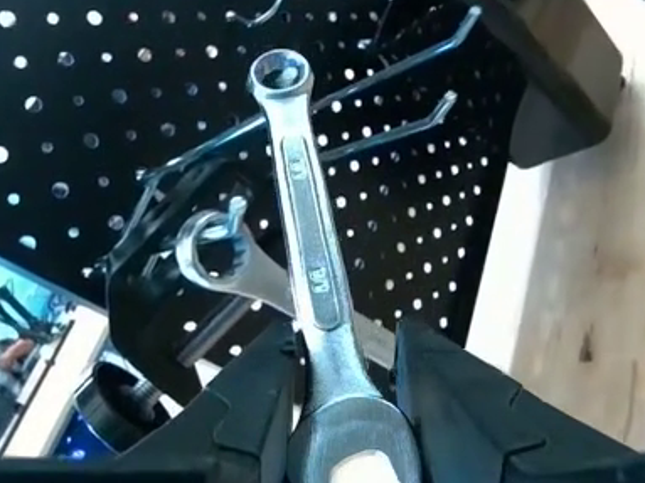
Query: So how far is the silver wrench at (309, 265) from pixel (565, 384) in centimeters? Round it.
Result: around 24 cm
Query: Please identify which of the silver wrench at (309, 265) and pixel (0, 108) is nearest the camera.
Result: the silver wrench at (309, 265)
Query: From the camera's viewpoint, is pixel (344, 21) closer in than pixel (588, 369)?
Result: no
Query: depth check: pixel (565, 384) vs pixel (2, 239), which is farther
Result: pixel (565, 384)
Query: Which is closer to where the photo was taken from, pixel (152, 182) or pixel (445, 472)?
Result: pixel (445, 472)
